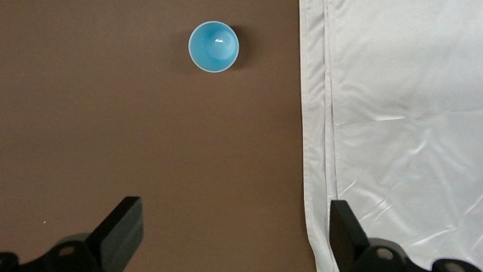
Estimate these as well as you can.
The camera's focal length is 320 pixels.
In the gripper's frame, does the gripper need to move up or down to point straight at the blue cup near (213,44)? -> up
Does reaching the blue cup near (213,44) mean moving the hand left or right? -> left
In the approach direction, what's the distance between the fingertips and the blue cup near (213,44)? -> 40.6 centimeters
